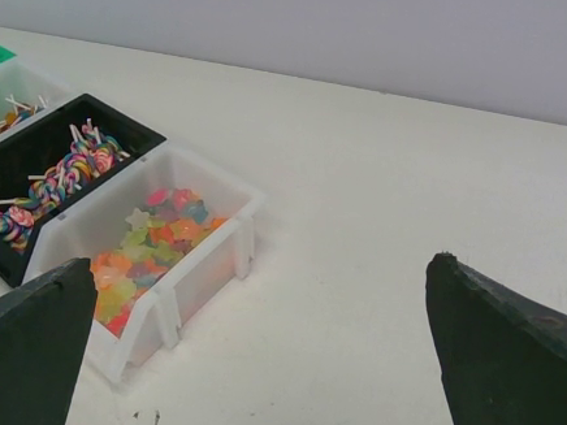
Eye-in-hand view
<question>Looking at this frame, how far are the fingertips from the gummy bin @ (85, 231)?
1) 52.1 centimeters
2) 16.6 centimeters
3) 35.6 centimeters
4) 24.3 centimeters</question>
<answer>3) 35.6 centimeters</answer>
